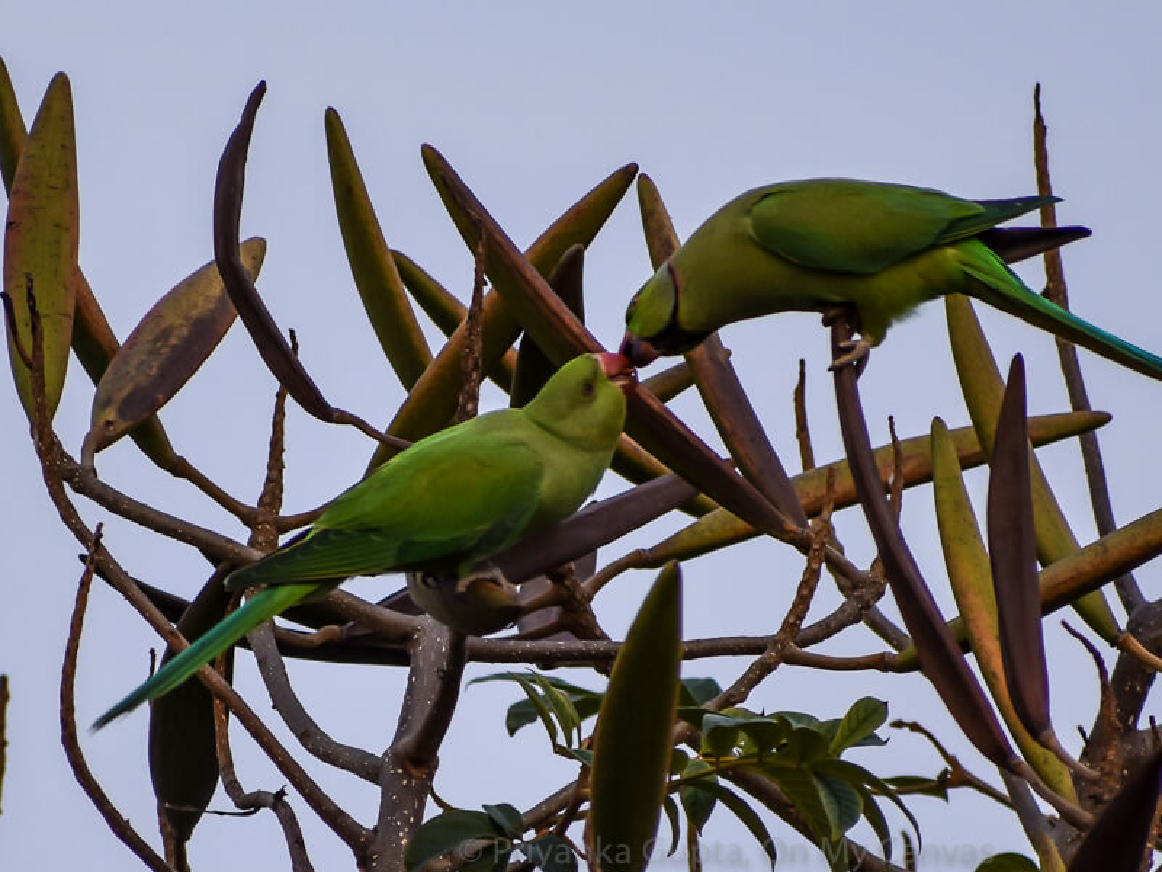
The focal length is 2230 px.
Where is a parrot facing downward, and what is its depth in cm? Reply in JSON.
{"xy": [870, 272], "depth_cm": 115.3}
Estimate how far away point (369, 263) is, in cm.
113.5
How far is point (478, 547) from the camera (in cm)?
96.3
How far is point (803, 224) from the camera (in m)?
1.144
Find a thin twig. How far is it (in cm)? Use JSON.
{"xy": [1069, 358], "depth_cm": 121.6}
